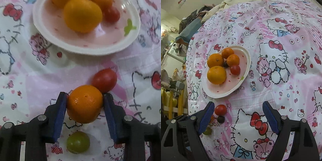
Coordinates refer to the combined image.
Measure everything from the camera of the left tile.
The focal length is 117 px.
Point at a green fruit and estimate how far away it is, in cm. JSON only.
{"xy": [78, 142], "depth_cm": 11.7}
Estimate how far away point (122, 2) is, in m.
0.22
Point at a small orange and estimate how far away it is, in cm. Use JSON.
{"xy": [84, 107], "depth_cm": 10.6}
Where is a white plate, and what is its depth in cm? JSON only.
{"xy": [89, 48], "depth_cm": 16.4}
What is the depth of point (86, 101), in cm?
10.8
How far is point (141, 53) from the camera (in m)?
0.19
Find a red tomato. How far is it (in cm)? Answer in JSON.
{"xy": [104, 79], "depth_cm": 15.2}
